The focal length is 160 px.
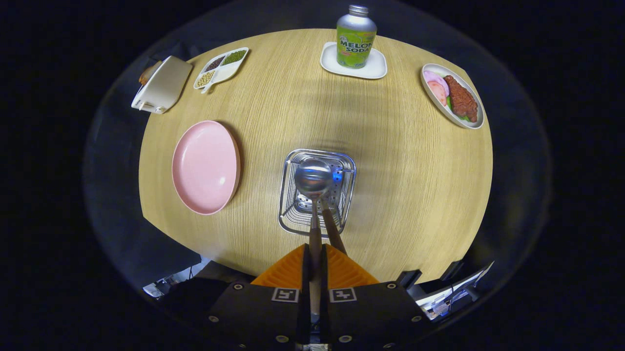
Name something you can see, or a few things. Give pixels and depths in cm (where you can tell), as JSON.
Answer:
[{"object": "wire cutlery holder", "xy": [337, 195]}, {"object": "pink plate", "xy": [205, 166], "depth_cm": 28.3}]

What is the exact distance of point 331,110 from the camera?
254 millimetres

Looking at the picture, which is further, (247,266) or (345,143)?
(247,266)

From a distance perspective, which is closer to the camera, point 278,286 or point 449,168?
point 278,286

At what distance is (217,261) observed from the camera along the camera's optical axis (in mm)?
325

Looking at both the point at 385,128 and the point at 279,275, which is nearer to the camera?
the point at 279,275

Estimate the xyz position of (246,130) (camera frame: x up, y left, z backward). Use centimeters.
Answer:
(11.4, 13.5, -27.5)

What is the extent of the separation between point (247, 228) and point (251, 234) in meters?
0.01

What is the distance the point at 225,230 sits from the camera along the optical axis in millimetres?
304

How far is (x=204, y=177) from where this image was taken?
11.26 inches

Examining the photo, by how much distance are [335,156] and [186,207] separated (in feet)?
1.30

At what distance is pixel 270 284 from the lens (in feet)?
0.24

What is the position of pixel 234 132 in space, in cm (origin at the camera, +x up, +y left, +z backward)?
(11.5, 16.5, -27.7)

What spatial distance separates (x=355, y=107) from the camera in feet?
0.82

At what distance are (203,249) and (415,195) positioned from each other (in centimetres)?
53.8

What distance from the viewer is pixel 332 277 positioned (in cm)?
8.5

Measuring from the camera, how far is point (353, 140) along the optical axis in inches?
10.05

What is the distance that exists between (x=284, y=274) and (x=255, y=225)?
229 millimetres
